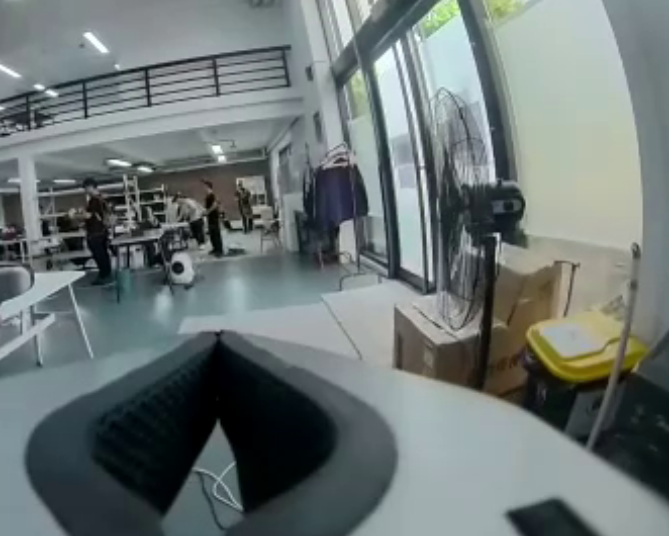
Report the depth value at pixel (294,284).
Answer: 364 centimeters.
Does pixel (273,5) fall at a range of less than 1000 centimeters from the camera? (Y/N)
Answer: Y.
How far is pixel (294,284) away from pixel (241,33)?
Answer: 436 centimeters.
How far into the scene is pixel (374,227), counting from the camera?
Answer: 415 centimeters.
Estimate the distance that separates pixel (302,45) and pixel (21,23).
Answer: 519 centimeters.
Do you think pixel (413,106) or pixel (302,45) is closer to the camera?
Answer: Pixel (413,106).
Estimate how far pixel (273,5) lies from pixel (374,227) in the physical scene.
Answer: 435 centimeters.
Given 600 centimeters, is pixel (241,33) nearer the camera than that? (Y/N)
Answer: Y.
